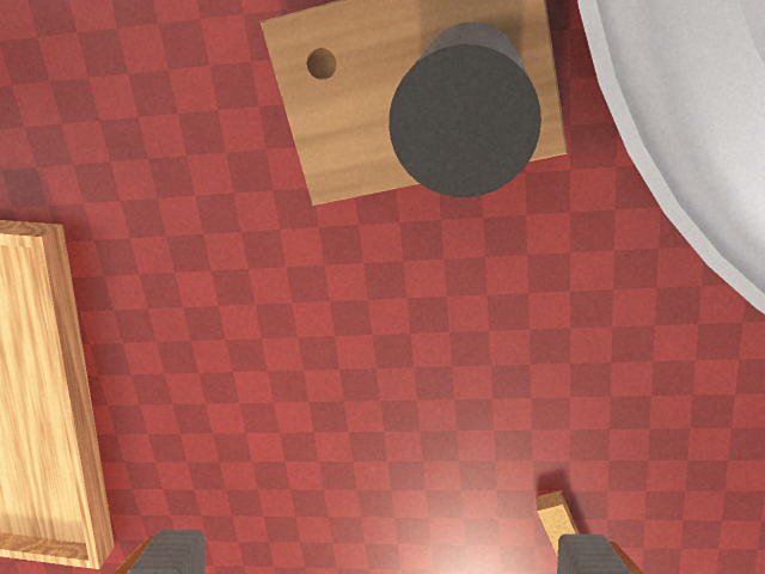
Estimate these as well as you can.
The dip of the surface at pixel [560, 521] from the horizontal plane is 0°.
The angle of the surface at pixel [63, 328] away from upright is 1°.
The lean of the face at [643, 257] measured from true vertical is 90°.
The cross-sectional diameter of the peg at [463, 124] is 2.4 centimeters.
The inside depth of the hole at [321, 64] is 0.3 centimeters.
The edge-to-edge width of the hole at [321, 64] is 0.8 centimeters.
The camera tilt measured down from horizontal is 65°.
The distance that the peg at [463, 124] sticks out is 6.7 centimeters.
